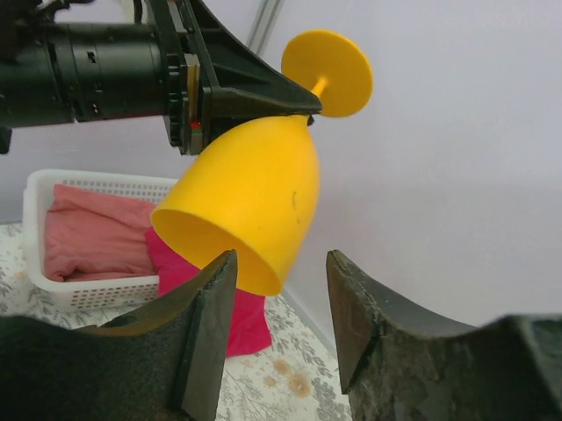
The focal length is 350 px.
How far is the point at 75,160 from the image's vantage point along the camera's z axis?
2.127ft

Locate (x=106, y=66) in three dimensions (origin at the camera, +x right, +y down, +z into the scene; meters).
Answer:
(-0.099, -0.082, 0.189)

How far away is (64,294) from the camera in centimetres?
43.3

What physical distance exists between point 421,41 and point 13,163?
0.695 meters

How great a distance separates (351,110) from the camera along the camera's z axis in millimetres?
269

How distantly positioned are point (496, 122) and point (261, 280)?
0.440m

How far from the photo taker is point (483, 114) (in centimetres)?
47.3

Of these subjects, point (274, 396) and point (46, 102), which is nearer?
point (46, 102)

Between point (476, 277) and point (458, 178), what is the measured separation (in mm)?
150

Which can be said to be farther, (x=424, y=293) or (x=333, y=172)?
(x=333, y=172)

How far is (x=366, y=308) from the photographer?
84 mm

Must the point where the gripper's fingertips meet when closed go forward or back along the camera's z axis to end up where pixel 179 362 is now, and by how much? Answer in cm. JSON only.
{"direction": "back", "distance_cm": 7.9}

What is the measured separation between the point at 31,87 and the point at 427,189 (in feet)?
1.661

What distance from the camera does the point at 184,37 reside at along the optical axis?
201mm

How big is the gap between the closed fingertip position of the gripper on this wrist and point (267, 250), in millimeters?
11

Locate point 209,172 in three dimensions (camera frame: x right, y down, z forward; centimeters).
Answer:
(-3.8, -2.1, 17.3)

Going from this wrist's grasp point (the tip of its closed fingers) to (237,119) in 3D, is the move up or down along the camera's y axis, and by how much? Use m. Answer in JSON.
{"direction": "up", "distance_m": 0.079}

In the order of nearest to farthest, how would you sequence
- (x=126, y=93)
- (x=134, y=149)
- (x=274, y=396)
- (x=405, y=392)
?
1. (x=405, y=392)
2. (x=126, y=93)
3. (x=274, y=396)
4. (x=134, y=149)

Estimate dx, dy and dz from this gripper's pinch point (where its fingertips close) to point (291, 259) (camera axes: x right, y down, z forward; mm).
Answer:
(5, 4, 27)

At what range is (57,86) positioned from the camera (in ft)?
0.608

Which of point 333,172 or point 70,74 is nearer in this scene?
point 70,74

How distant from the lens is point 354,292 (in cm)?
9.5

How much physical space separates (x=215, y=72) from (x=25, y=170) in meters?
0.572

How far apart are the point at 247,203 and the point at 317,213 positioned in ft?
1.738

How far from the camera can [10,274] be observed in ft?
1.691

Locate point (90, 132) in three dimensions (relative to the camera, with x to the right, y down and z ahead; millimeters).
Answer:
(-357, -153, 630)

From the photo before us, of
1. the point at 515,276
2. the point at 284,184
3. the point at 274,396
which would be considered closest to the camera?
the point at 284,184
